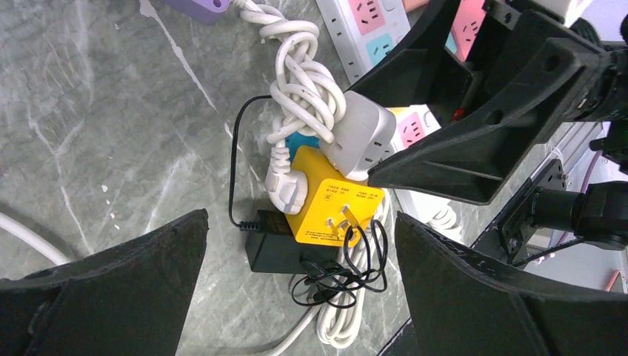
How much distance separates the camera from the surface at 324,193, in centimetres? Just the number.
23.6
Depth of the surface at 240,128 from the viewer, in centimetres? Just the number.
27.6
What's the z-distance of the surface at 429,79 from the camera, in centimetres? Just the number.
26.5
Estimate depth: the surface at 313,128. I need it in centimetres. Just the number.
22.8
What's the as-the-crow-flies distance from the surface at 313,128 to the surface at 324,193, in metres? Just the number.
0.048
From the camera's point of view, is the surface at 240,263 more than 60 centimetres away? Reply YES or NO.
NO
